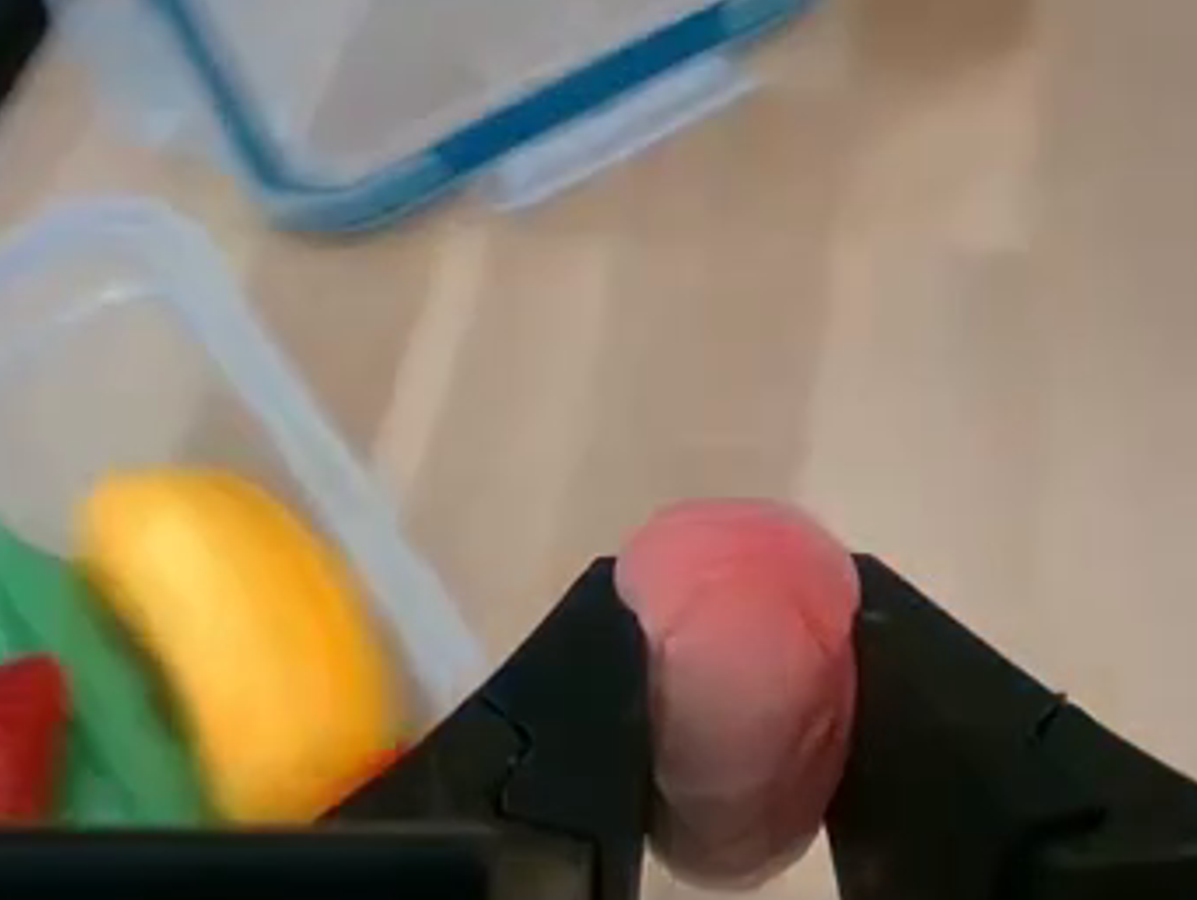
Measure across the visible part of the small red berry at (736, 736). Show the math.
Real span ~ 3.1 cm
Endpoints: (736, 502), (736, 887)
Span in the image = 887 - 502 = 385 px
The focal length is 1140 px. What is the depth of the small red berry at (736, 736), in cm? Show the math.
Depth = focal length * real span / span in the image = 1140 * 3.1 / 385 = 9.2 cm
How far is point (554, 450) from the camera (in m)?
0.244
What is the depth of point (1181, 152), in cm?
26.8
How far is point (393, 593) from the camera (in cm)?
22.9
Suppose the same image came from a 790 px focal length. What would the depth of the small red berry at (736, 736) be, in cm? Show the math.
Depth = focal length * real span / span in the image = 790 * 3.1 / 385 = 6.4 cm
